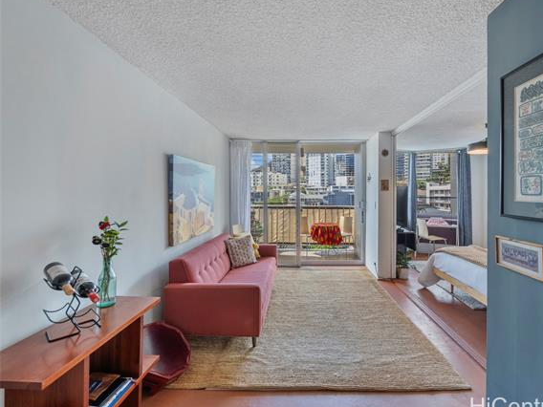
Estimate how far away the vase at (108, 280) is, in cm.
152.0
